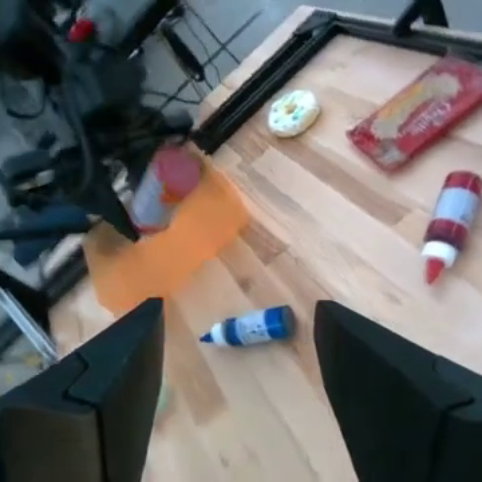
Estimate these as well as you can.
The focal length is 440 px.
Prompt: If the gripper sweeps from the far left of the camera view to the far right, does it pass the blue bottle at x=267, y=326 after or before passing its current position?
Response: After.

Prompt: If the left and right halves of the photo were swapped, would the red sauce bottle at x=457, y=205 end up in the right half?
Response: No.

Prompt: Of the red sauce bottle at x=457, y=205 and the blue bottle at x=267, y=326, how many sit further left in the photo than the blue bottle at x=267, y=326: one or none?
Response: None.

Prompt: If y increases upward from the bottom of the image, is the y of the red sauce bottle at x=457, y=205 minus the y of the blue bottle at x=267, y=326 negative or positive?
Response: Positive.

